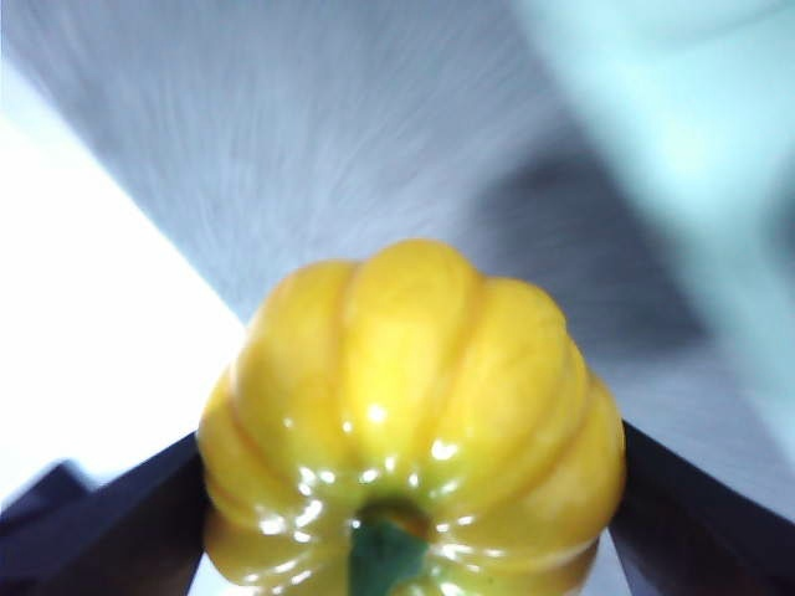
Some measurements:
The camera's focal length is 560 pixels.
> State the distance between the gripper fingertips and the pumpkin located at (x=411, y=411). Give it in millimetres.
48 millimetres.
